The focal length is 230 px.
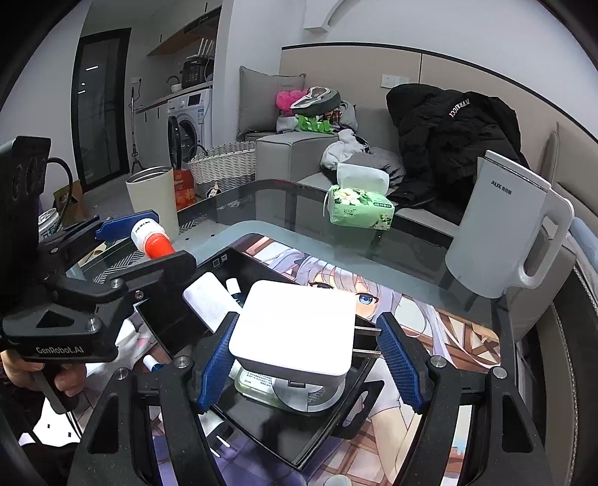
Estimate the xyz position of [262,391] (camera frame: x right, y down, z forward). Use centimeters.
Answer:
(-3.9, 10.8, 16.2)

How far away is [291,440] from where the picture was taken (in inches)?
5.64

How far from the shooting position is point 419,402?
0.196 feet

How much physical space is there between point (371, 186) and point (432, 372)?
1.349ft

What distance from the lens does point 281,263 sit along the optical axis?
332mm

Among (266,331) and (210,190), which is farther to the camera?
(210,190)

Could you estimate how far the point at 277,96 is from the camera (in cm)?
115.3

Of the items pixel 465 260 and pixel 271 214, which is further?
pixel 271 214

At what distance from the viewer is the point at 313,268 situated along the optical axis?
0.329 meters

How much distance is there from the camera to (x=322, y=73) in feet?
3.899

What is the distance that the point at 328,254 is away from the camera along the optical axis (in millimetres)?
366

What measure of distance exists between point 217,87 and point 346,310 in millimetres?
1580

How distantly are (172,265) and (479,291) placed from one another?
1.367 ft

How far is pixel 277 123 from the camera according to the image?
4.051ft

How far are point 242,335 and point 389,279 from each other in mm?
275

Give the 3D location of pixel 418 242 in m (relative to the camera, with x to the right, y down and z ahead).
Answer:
(0.221, -0.035, 0.430)

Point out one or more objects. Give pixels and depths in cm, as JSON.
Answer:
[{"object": "white square charger", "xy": [295, 329], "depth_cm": 9.8}, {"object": "printed mat", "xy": [430, 337], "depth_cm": 24.0}]

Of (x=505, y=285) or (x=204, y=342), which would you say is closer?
(x=204, y=342)
